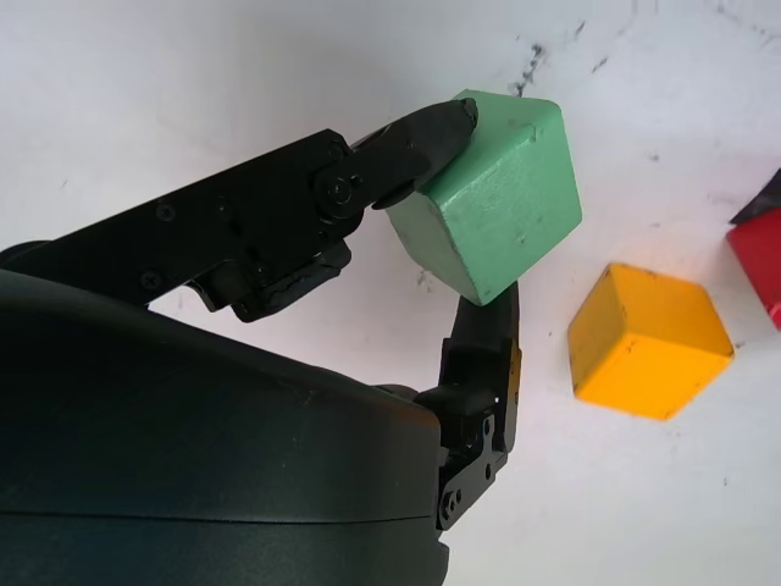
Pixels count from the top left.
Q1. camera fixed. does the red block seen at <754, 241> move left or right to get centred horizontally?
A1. left

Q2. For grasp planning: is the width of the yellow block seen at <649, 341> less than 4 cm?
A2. Nope.

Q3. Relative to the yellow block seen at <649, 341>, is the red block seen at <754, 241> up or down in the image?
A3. up

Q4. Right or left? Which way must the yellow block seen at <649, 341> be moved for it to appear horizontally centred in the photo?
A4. left

